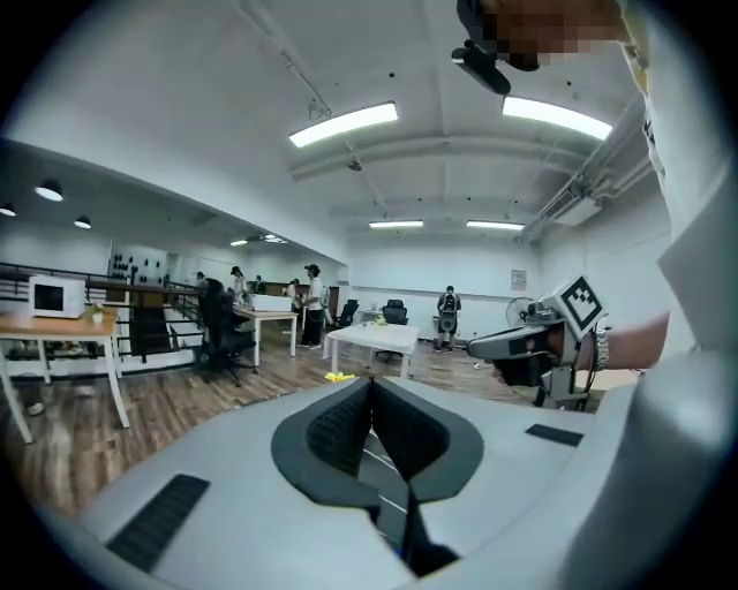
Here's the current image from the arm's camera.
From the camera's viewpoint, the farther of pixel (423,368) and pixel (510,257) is pixel (510,257).
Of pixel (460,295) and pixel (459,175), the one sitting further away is pixel (460,295).
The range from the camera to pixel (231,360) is 1.8 meters.
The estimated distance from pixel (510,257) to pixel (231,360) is 6.5 meters.
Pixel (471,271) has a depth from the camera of 4.4 meters.
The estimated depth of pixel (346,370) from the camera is 2.6 meters.
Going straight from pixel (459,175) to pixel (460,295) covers 3.0 meters.
